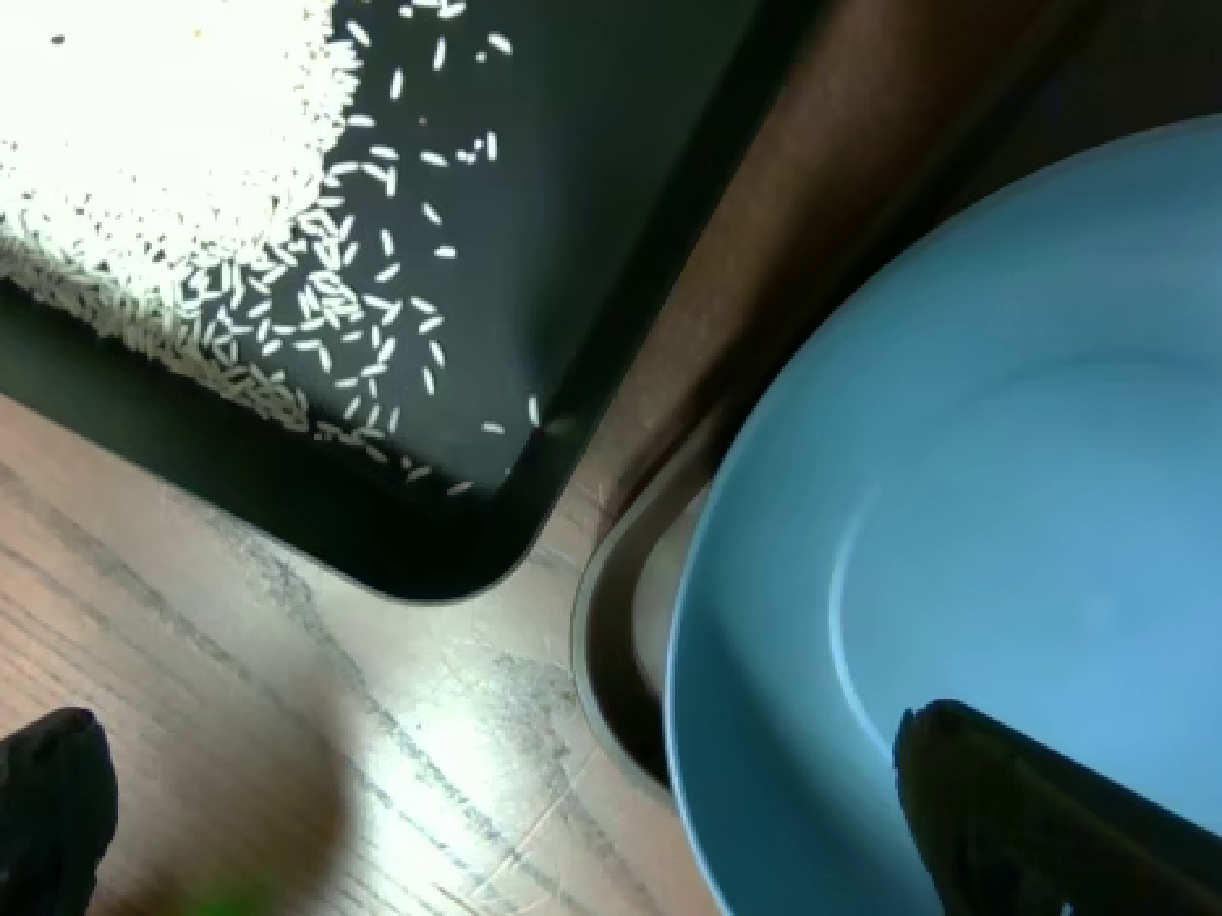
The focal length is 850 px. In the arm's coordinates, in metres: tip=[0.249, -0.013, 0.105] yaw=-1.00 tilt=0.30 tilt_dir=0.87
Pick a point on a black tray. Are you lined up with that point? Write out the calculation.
Black tray: pixel (629, 95)
Where the gripper would land: (529, 549)
Gap right in the image ~ 0.019 m
Gap up in the image ~ 0.095 m
Image right, in the arm's axes = (cos(yaw), sin(yaw)) = (cos(-1.00), sin(-1.00)) = (0.540, -0.841)
Image up, in the arm's axes = (-sin(yaw), cos(yaw)) = (0.841, 0.540)
Move = gap right * image right + gap up * image up = 0.019 * (0.540, -0.841) + 0.095 * (0.841, 0.540) = (0.090, 0.035) m
New position = tip + move = (0.249, -0.013) + (0.090, 0.035) = (0.339, 0.022) m
Length of the move = sqrt(0.090**2 + 0.035**2) = 0.097 m
Lined up (within 0.02 m)? 0.097 >= 0.02, so no
